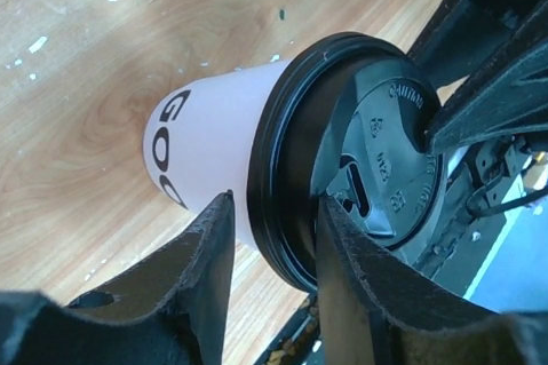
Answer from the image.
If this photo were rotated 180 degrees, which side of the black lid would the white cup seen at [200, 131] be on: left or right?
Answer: right
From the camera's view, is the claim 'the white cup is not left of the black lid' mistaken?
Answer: yes
